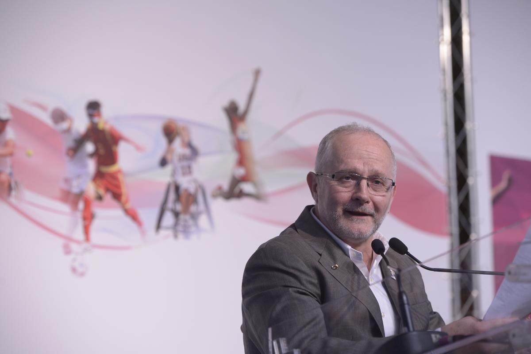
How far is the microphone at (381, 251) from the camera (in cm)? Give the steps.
Edges: (376, 238), (386, 265)
Actual size across the line of sight: about 5.5 cm
Apparent size = sqrt((386 - 376)^2 + (265 - 238)^2) = 29 px
Focal length: about 1990 px
Depth = focal length * actual size / apparent size = 1990 * 5.5 / 29 = 377.4 cm
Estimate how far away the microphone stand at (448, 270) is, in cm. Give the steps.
Edges: (406, 255), (503, 275)
Actual size across the line of sight: about 18.5 cm
Apparent size = sqrt((503 - 406)^2 + (275 - 255)^2) = 99 px
Depth = focal length * actual size / apparent size = 1990 * 18.5 / 99 = 371.9 cm
